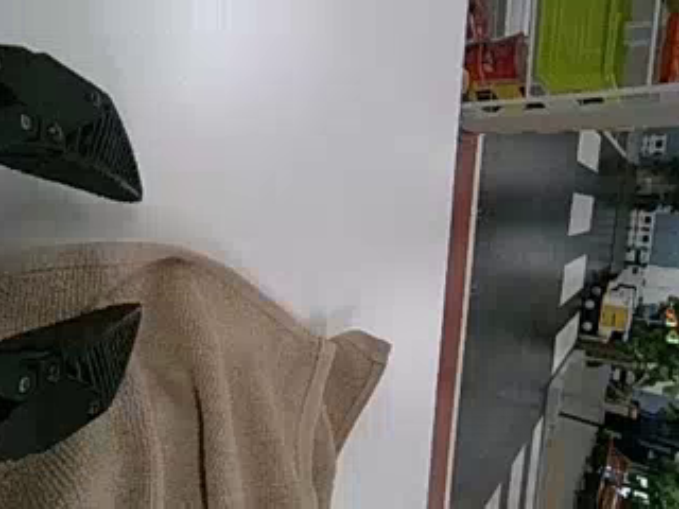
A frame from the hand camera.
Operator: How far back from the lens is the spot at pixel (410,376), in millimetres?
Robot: 497 mm
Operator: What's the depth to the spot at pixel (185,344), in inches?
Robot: 9.3 in
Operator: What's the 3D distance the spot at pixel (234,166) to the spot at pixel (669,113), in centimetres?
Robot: 234.1 cm
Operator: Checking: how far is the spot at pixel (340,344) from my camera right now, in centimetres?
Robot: 34.5 cm
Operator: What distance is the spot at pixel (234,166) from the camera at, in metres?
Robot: 0.265 m
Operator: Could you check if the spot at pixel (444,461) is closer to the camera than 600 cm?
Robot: yes
